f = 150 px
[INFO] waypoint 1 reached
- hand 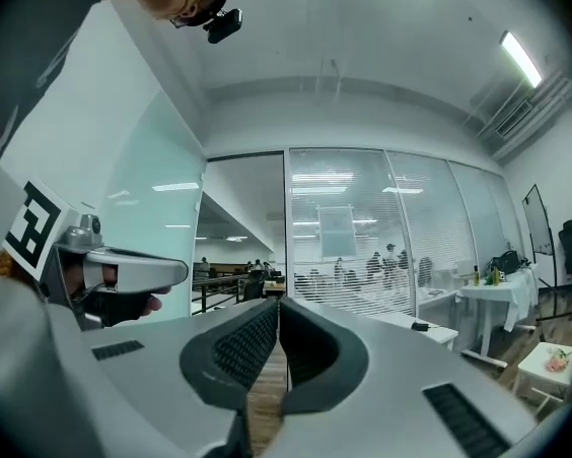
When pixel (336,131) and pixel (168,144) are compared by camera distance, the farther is pixel (336,131).
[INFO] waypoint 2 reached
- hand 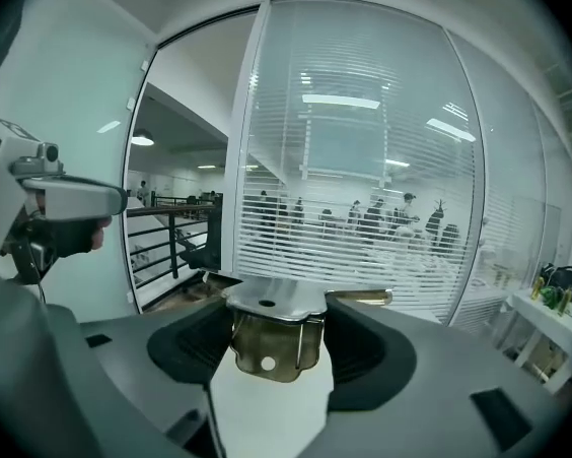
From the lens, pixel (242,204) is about 1.9 ft away.
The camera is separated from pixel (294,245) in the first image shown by 4.2 ft.
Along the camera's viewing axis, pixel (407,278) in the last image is 1.7 ft out.
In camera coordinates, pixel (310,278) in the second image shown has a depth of 1.9 ft.
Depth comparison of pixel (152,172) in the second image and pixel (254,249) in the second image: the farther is pixel (152,172) in the second image.
